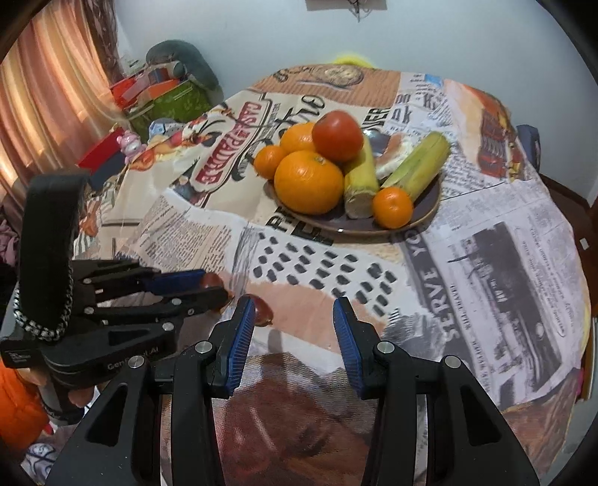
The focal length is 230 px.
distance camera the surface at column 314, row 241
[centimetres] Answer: 20.9 centimetres
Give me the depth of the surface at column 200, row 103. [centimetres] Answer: 127.9 centimetres
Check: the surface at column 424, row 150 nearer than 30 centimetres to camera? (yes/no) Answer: yes
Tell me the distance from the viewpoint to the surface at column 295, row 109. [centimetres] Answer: 38.5 centimetres
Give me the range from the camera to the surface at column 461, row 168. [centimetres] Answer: 22.9 centimetres
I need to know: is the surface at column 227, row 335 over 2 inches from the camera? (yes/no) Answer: yes
